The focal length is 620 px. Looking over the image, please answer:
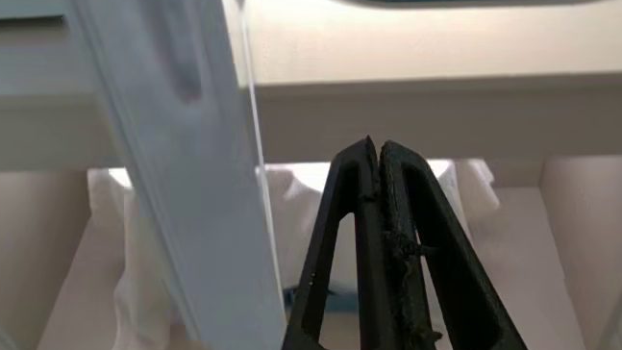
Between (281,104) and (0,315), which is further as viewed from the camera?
(0,315)

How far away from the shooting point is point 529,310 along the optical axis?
0.953m

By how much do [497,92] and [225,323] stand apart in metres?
0.355

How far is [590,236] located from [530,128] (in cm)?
36.5

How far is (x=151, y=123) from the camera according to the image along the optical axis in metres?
0.225

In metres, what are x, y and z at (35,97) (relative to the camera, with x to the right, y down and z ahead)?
(-0.251, -0.070, 0.576)

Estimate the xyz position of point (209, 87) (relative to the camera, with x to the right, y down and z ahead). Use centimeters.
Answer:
(-3.5, -3.0, 21.9)

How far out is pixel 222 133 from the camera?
0.762 feet

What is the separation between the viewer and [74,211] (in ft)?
3.591

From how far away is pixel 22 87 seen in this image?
580 mm

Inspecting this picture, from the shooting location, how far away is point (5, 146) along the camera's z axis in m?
0.625

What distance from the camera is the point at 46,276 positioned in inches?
39.53

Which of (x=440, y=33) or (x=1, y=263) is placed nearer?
(x=440, y=33)

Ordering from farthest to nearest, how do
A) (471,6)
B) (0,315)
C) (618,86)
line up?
(0,315) → (471,6) → (618,86)

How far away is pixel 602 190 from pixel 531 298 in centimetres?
22.8

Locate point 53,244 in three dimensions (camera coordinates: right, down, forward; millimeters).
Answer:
(-421, 115, 1024)

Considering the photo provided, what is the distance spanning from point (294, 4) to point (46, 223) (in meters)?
0.596

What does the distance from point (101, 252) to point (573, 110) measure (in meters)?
0.819

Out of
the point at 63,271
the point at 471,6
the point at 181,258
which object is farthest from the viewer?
the point at 63,271

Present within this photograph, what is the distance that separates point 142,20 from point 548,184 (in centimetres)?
97.8

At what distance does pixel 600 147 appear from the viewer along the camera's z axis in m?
0.601

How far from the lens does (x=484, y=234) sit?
1056 mm

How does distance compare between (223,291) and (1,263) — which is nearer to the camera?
(223,291)
